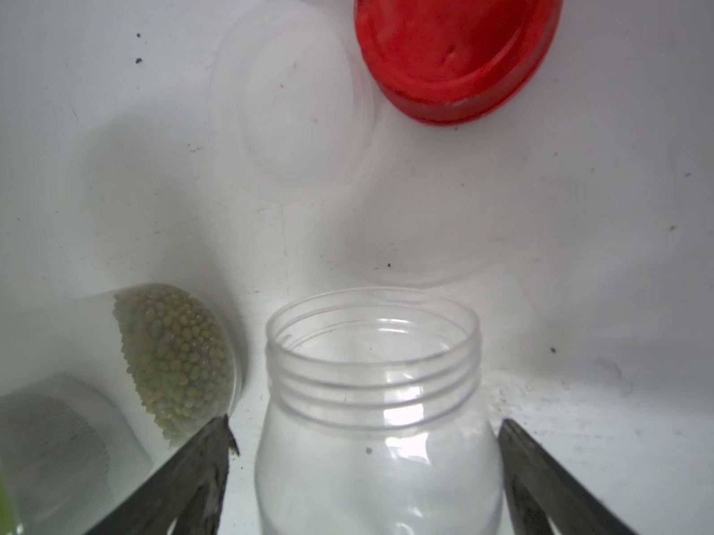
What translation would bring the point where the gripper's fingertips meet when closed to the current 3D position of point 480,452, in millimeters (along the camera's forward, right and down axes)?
(10, 42, 11)

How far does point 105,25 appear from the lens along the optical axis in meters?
0.158

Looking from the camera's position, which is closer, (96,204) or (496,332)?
(496,332)

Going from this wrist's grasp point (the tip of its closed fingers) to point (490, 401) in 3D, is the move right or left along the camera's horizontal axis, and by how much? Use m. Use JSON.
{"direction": "right", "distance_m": 0.051}

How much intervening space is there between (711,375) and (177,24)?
0.242 meters

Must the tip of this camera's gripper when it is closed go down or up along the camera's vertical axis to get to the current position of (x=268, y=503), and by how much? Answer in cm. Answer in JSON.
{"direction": "down", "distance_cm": 4.0}

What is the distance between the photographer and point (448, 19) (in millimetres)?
90

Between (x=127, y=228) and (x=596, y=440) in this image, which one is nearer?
(x=596, y=440)

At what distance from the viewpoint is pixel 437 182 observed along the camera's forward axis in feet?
0.361

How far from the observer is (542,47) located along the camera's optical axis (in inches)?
3.42

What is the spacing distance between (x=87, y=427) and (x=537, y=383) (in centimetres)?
15.1

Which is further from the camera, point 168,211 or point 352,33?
point 168,211

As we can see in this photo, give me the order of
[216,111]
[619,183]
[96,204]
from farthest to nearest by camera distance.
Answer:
[96,204]
[216,111]
[619,183]

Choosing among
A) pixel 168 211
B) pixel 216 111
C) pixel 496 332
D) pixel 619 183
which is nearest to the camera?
pixel 619 183

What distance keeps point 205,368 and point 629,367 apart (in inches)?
6.50

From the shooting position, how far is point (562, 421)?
0.109 m

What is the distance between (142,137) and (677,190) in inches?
8.88

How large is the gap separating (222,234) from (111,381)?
7.2cm

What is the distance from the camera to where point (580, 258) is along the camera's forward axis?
98mm

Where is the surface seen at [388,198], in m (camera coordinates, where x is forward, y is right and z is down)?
(0.118, 0.013, -0.025)

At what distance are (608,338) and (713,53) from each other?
0.260 feet

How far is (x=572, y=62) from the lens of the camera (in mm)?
90

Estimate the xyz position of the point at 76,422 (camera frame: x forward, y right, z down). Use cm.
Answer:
(9.3, -8.5, 4.4)

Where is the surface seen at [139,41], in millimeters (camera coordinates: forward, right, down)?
(151, -109, -106)

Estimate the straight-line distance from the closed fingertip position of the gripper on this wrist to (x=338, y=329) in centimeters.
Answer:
4.8

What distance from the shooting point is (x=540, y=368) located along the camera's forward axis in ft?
0.357

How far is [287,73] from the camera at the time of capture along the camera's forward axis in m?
0.122
